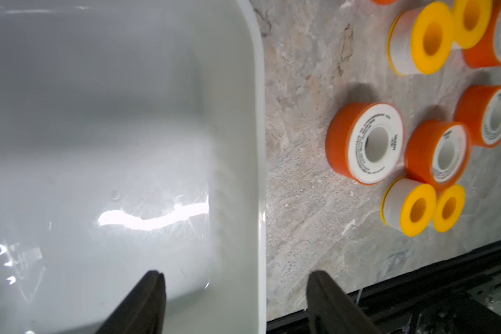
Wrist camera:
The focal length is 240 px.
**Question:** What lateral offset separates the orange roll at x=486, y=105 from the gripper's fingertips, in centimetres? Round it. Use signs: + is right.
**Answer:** 28

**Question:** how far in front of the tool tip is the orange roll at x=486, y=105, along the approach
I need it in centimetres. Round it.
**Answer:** 19

